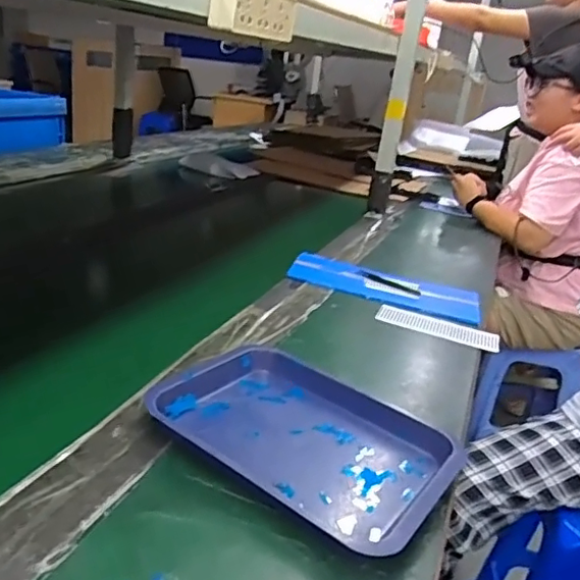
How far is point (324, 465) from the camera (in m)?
0.590
